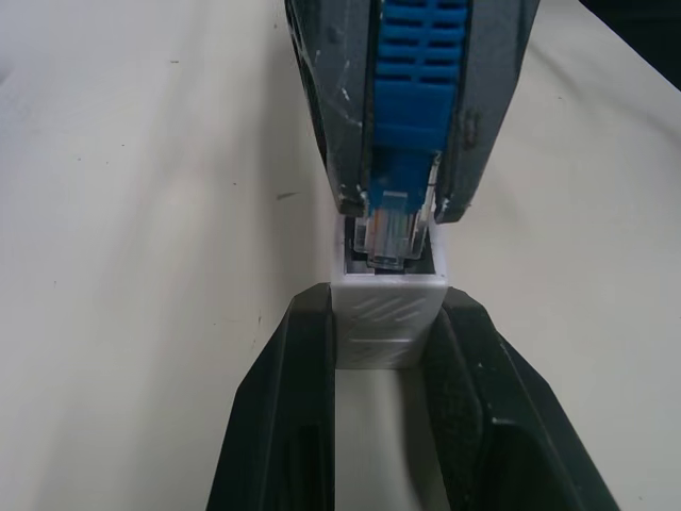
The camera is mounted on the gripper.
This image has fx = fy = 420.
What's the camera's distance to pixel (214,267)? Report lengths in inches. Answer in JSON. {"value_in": 4.6}
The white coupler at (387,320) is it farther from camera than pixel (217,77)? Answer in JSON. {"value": false}
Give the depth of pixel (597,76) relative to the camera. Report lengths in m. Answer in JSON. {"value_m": 0.192}
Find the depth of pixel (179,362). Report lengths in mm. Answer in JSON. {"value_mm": 98}
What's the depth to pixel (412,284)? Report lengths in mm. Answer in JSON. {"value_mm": 74}
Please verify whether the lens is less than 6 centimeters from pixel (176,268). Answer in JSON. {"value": false}
